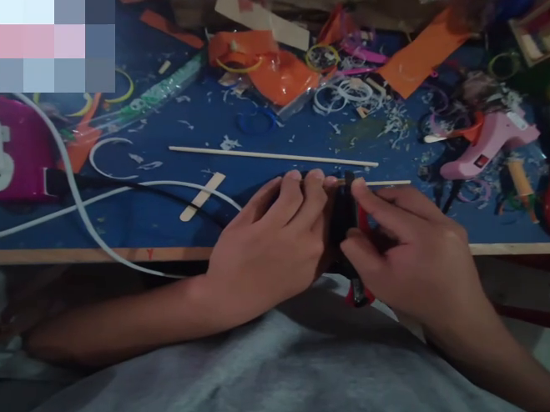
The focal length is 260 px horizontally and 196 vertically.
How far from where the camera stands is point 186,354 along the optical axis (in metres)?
0.189

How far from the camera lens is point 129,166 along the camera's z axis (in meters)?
0.229

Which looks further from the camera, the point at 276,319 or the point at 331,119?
the point at 331,119

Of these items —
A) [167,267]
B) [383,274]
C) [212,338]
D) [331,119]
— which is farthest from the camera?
[331,119]

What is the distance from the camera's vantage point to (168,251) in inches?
9.04

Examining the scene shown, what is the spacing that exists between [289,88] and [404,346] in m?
0.318

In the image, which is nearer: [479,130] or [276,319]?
[276,319]

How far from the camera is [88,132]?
0.734 ft

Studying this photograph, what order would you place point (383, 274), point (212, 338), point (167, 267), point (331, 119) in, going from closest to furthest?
point (383, 274), point (212, 338), point (167, 267), point (331, 119)

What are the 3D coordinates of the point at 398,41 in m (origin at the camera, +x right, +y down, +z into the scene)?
(0.123, -0.216, 0.291)

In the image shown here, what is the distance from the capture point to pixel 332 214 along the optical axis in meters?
0.245

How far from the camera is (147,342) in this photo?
0.205 metres

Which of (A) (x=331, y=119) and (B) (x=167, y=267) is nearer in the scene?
(B) (x=167, y=267)

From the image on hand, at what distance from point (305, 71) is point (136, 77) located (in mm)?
147

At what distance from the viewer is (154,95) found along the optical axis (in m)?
0.236

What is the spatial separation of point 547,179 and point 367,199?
0.242 m

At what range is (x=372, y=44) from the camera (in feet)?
0.921

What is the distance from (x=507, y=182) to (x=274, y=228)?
26.8 centimetres

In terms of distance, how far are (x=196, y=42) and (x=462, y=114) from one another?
27.3 cm

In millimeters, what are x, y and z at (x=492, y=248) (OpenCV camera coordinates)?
(232, 62, 288)

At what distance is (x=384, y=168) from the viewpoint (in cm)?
26.9

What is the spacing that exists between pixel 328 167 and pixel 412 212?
94mm

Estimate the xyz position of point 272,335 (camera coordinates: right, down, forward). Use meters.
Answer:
(-0.002, 0.150, 0.218)
